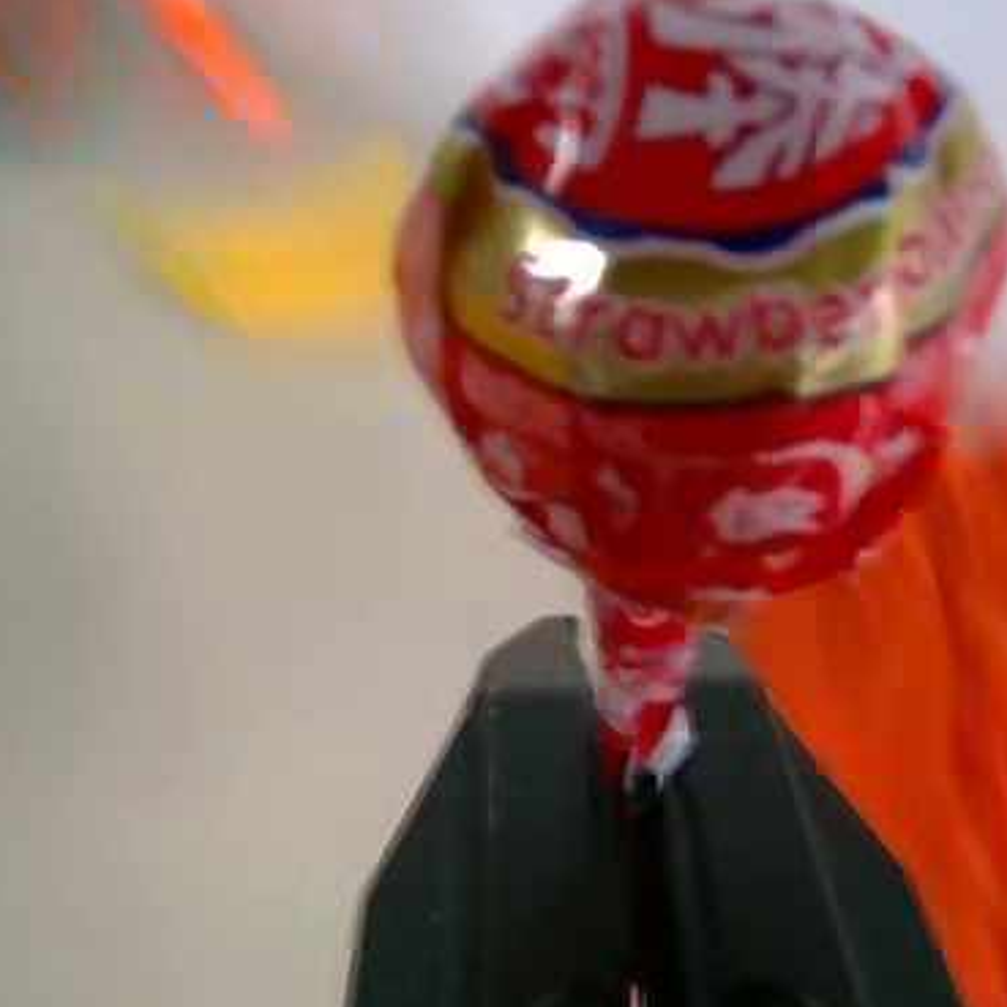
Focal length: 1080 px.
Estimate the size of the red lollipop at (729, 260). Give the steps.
Actual size ≈ 3.6 cm
Opposite edges: (509, 500), (919, 54)
Size in pixels = √((919 − 509)² + (500 − 54)²) = 606 px
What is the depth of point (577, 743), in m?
0.07
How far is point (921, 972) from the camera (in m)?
0.06
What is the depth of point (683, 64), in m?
0.06
